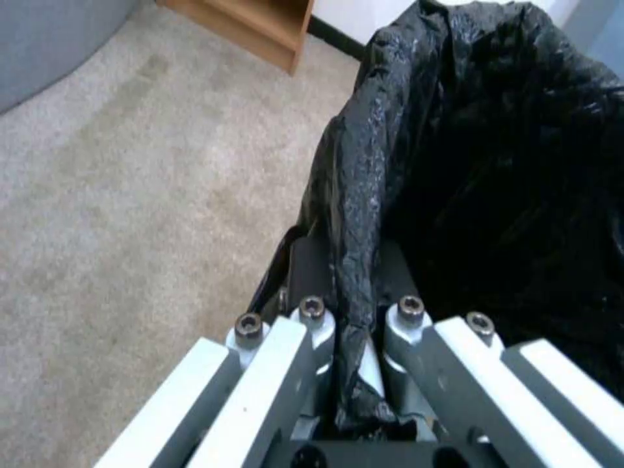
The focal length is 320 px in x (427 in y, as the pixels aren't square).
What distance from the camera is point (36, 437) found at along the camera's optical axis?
11.96 inches

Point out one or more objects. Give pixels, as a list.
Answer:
- black liner (354, 214)

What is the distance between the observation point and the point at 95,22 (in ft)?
2.007

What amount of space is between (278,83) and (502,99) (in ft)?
2.513

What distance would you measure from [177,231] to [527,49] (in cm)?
46.4

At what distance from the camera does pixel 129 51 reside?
68.7 centimetres

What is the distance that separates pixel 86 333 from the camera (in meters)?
0.367

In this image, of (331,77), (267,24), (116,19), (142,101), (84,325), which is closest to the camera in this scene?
(84,325)

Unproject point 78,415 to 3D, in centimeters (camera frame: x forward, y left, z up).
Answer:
(32.5, 24.3, -14.1)

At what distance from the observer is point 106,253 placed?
42.7 cm

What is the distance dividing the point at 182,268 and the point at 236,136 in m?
0.288

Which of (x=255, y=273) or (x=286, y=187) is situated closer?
(x=255, y=273)

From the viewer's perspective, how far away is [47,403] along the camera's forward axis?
1.050 ft

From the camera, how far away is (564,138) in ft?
0.591

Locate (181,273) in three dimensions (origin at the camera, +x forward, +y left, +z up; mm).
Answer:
(456, 189, -44)

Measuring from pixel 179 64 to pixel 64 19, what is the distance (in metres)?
0.233

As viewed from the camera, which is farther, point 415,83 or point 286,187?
point 286,187

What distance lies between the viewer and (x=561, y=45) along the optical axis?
159 millimetres
